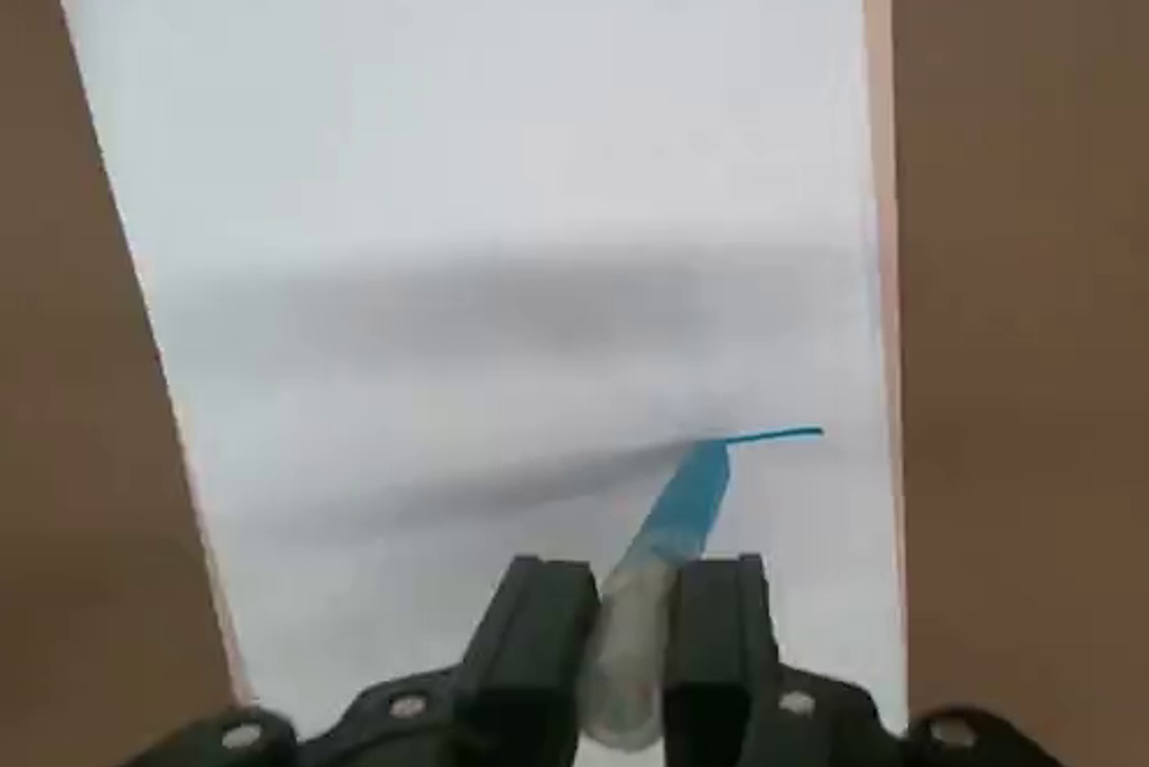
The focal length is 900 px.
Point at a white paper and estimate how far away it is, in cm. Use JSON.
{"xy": [496, 218], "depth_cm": 26.1}
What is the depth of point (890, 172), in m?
0.28
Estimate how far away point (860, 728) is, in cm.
10.0
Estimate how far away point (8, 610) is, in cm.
26.7
